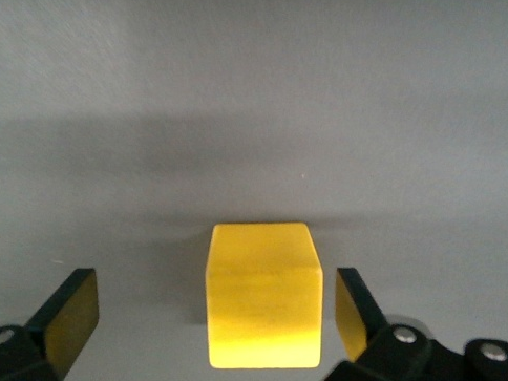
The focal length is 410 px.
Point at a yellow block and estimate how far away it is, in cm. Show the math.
Location: (263, 268)
Opposite edges: (263, 224), (265, 367)
Size in the image = √((265 − 263)² + (367 − 224)²) = 143 px
True size ≈ 6.5 cm
Distance = focal length × true size / size in the image = 410 × 6.5 / 143 = 18.6 cm
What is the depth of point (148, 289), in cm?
22.5
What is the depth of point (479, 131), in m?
0.207
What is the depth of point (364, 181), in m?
0.213
